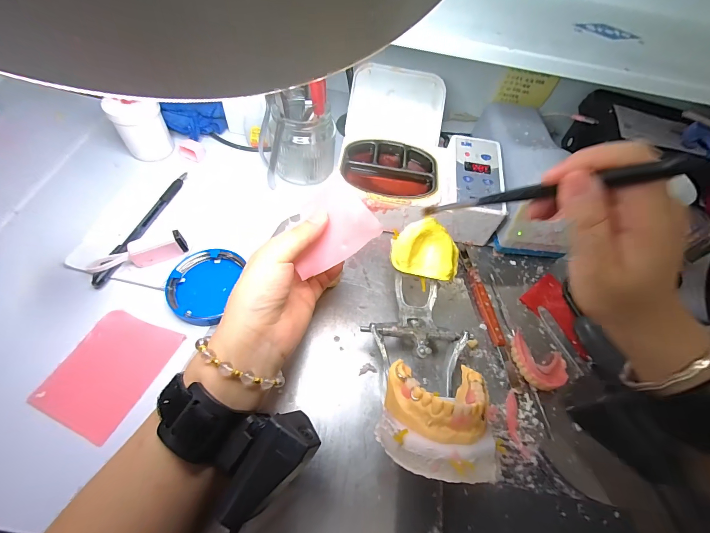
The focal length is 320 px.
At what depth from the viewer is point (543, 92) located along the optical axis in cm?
48.4

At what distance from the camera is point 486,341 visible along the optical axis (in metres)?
0.326

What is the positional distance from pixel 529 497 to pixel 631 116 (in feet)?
1.783

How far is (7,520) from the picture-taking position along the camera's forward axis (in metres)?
0.316

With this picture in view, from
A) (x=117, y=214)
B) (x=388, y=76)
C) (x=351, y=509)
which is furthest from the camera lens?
(x=388, y=76)

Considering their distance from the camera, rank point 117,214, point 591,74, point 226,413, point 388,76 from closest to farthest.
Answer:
point 226,413 → point 591,74 → point 117,214 → point 388,76

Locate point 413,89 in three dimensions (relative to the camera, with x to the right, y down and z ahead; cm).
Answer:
(7.8, -23.7, 43.4)

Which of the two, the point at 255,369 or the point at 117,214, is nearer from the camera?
the point at 255,369

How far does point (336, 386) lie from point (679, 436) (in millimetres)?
232

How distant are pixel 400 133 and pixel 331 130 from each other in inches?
3.96

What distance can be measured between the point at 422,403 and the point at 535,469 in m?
0.131

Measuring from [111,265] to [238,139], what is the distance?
244 mm

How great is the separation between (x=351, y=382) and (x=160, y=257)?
0.232 meters

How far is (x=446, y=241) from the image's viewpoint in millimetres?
290

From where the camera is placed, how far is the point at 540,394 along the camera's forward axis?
0.302 metres

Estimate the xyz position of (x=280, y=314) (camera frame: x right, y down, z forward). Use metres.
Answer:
(-0.051, 0.033, 0.222)

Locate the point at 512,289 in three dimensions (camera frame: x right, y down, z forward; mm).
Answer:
(177, 26, 364)

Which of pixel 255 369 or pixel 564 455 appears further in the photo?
pixel 564 455

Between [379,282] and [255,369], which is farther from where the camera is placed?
[379,282]

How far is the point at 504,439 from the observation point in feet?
0.905

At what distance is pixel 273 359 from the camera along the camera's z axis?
0.711 ft

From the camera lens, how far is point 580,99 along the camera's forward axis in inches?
18.65

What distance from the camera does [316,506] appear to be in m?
0.243
